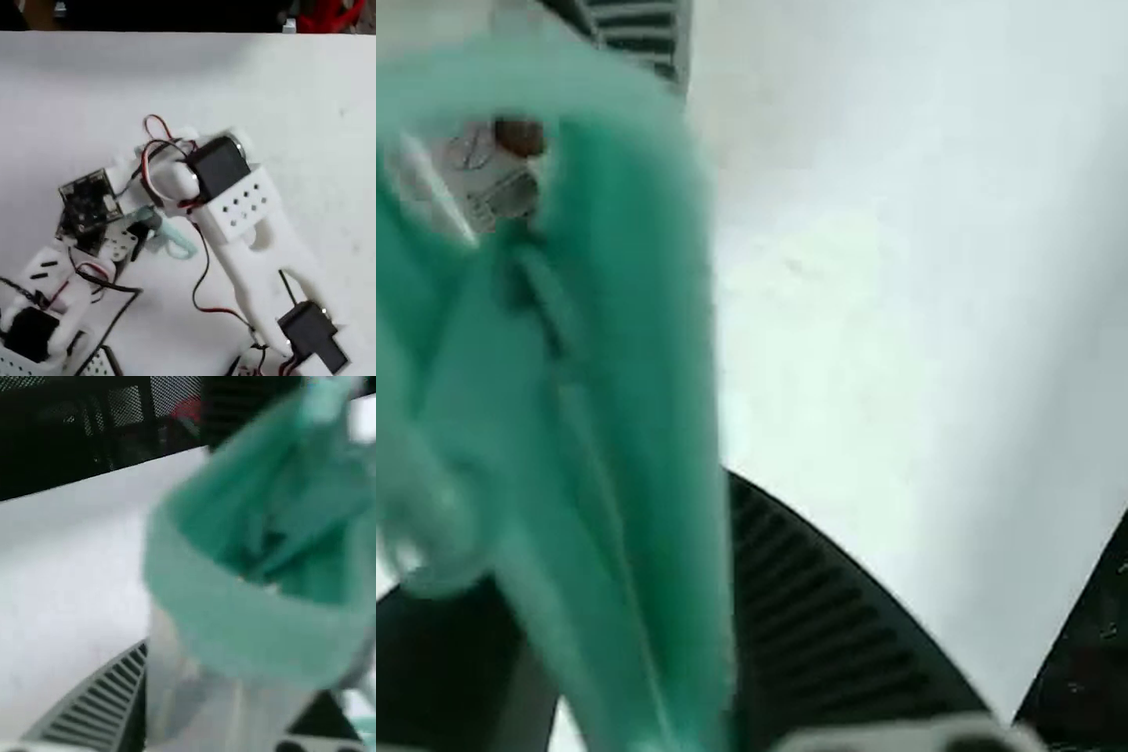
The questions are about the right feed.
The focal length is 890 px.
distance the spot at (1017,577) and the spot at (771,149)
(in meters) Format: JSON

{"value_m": 0.26}

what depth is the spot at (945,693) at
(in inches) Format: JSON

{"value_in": 4}

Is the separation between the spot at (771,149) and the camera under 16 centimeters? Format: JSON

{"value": false}

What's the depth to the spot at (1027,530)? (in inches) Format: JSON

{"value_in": 17}

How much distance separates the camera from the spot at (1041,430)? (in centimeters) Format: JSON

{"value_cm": 42}

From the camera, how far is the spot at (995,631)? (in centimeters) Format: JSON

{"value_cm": 46}

